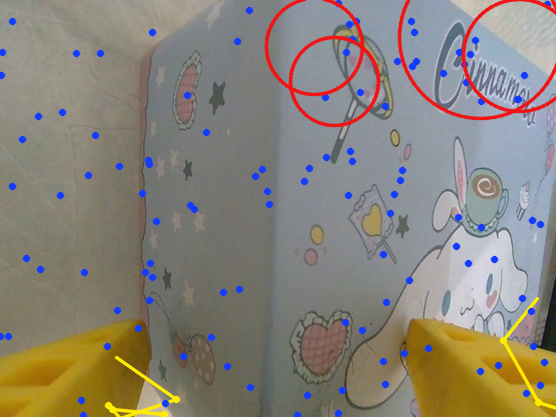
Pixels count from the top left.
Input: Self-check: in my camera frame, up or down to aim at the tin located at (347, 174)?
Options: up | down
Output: up
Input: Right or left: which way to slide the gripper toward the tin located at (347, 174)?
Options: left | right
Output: right
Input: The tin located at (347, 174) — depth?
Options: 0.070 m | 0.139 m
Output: 0.070 m
